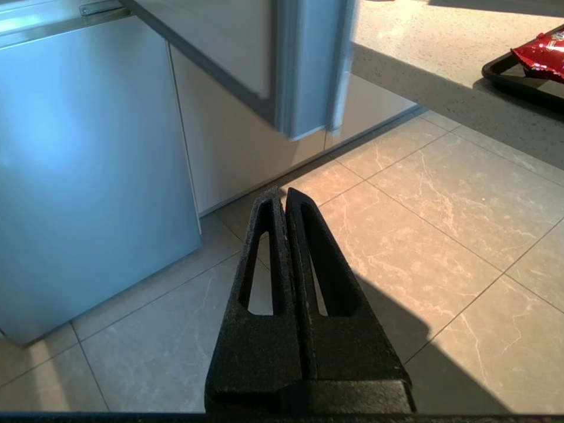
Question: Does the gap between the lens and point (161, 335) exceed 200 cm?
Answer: No

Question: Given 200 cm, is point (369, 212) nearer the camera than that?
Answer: Yes

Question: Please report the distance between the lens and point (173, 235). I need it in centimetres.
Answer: Approximately 118.5 cm.

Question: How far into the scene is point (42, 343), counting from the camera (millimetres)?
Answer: Maybe 1066 mm.

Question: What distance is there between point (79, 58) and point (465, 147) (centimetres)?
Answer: ~161.7 cm

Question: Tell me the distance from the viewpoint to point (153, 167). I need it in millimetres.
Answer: 993 mm from the camera.

